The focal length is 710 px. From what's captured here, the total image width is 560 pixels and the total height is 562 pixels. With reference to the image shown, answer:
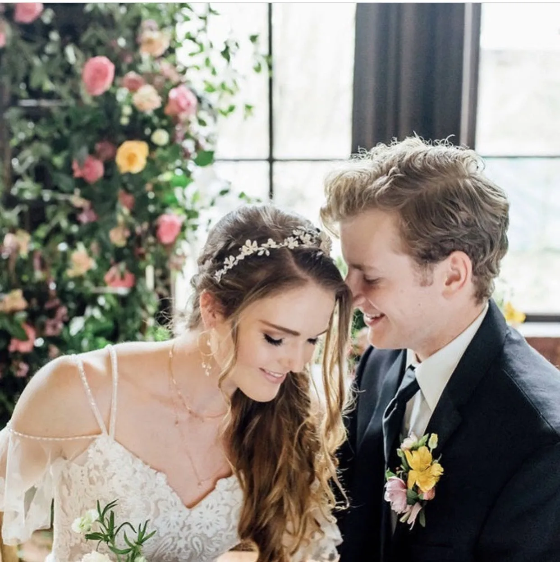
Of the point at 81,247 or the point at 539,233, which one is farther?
the point at 539,233

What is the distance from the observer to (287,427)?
1.64m

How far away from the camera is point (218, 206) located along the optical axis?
8.14ft

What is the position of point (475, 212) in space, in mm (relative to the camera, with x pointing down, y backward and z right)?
(-139, -1438, 394)

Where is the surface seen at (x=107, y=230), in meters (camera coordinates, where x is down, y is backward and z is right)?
(-0.15, -2.19, -0.53)

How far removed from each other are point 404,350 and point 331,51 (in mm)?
1250

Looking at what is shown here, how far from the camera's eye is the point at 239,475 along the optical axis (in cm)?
159

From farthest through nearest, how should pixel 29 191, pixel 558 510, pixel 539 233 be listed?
pixel 539 233 > pixel 29 191 > pixel 558 510

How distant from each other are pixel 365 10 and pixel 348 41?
171 millimetres

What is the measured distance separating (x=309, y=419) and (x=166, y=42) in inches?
49.3

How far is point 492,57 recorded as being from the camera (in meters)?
2.48

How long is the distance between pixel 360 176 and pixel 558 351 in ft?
4.11

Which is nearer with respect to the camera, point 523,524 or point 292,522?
point 523,524

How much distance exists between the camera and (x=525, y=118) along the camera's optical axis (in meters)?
2.56

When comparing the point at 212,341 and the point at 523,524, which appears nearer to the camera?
the point at 523,524

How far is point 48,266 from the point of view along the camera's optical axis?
2.26m

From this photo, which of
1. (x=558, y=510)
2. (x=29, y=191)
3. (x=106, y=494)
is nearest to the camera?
(x=558, y=510)

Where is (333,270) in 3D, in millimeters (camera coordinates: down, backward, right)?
(-21, -1406, 106)

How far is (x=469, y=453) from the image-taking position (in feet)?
4.50

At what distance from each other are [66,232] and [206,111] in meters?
0.59

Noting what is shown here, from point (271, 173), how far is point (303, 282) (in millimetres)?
1280

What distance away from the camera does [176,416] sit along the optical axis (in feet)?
5.22

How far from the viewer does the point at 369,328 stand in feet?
5.08
